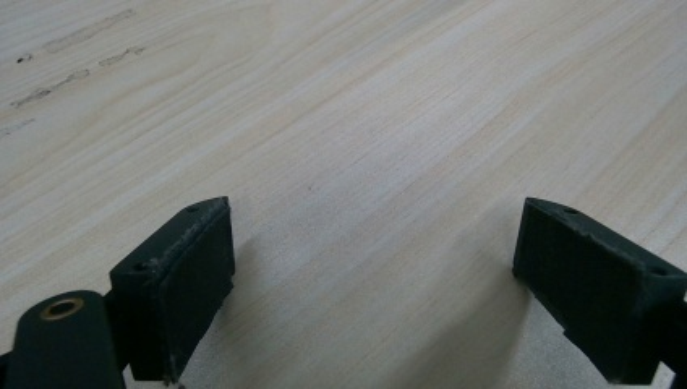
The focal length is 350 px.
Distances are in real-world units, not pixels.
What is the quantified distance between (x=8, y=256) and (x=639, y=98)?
0.742ft

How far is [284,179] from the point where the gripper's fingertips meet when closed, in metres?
0.03

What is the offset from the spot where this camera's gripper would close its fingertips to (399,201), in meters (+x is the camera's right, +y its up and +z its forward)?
(0.009, 0.005, 0.002)

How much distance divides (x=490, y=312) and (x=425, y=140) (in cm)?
6.1

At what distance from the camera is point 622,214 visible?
11.3cm

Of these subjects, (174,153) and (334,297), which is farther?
(174,153)

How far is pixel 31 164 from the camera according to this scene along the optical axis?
0.12 m

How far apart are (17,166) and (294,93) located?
10.0 cm

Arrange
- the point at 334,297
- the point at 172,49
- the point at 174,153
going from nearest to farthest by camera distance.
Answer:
the point at 334,297 < the point at 174,153 < the point at 172,49

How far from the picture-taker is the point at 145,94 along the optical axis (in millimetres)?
137

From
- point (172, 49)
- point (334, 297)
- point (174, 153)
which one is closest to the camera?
point (334, 297)

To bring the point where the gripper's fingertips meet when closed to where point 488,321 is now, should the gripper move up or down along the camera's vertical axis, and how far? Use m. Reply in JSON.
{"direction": "down", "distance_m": 0.028}

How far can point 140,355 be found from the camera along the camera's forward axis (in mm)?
63

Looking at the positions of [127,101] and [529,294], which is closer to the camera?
[529,294]

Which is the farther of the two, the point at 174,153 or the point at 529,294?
the point at 174,153

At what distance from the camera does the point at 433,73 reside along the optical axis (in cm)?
14.1

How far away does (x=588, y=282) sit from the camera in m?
0.07

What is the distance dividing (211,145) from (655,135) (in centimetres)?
16.1

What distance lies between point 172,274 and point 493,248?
0.291 feet

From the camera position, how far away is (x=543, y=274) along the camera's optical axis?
0.08m

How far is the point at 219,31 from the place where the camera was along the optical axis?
0.15 meters

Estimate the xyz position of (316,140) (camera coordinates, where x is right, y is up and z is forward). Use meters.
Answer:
(-0.010, 0.020, 0.126)

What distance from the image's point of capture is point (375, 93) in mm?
137

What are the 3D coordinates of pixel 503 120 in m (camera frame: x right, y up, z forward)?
(0.059, 0.028, 0.130)

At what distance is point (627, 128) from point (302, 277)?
12.9 centimetres

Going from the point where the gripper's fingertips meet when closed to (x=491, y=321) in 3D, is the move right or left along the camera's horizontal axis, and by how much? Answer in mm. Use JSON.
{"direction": "right", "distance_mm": 32}

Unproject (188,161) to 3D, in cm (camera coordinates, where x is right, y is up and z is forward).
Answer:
(-5.4, 1.2, 12.3)
